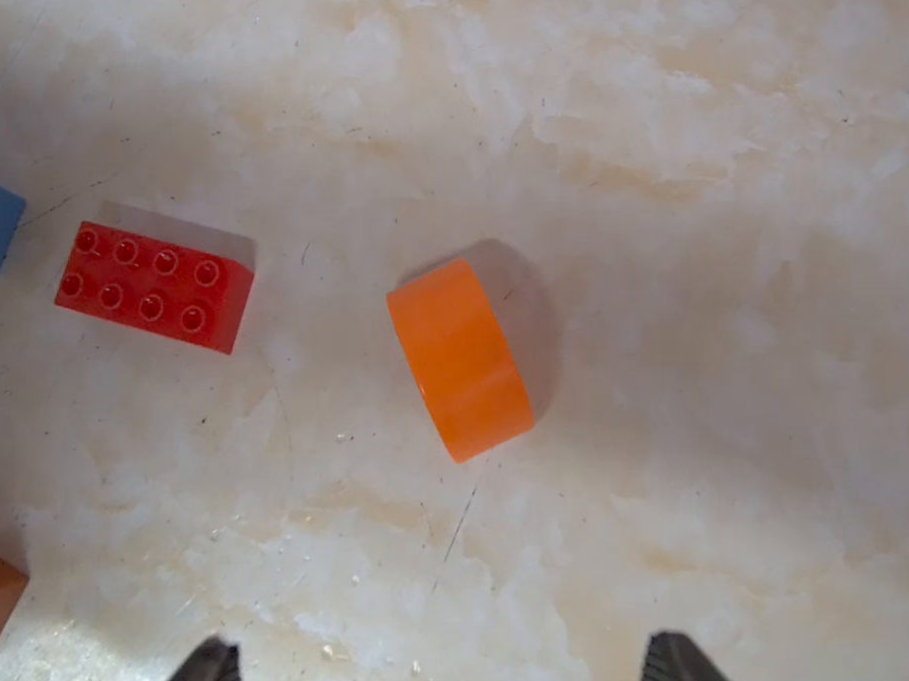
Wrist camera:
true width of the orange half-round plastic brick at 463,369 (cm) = 3
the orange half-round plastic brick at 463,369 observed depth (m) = 0.22
